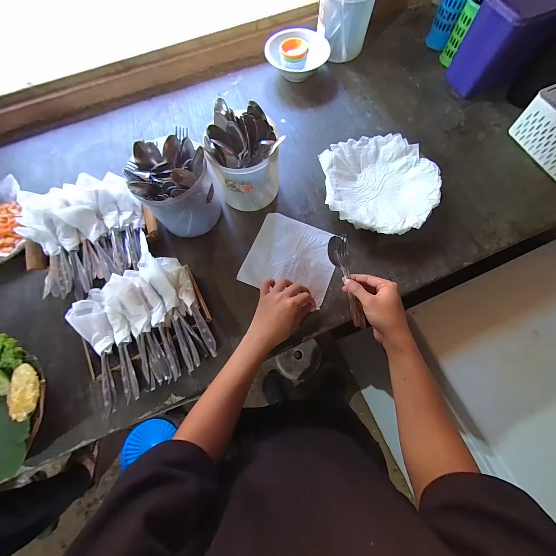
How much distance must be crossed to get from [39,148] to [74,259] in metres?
0.405

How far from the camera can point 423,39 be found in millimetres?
732

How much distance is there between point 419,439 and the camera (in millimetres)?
331

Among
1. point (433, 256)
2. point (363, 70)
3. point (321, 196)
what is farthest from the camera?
point (363, 70)

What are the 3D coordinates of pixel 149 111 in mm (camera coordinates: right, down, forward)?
(-352, -455, 664)

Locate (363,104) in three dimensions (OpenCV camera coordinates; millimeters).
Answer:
(227, -464, 648)

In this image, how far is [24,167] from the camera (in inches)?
24.79

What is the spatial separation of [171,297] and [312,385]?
1189mm

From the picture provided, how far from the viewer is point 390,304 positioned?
379 mm

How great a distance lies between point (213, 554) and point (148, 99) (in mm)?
918

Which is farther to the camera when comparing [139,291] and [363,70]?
[363,70]

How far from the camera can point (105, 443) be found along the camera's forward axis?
1290 mm

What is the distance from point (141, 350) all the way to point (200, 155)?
1.187ft

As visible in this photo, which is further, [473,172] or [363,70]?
[363,70]

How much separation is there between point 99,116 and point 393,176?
2.544ft

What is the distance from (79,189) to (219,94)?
444 millimetres

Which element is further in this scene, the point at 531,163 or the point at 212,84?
the point at 212,84

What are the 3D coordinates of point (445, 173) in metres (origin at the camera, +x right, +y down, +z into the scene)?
(0.399, -0.247, 0.578)

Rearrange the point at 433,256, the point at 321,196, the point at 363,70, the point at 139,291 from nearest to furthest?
the point at 139,291, the point at 433,256, the point at 321,196, the point at 363,70

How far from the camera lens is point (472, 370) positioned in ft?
1.750

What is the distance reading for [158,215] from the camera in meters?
0.484

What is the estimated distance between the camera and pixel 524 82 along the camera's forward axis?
622mm

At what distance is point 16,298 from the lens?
50.4cm
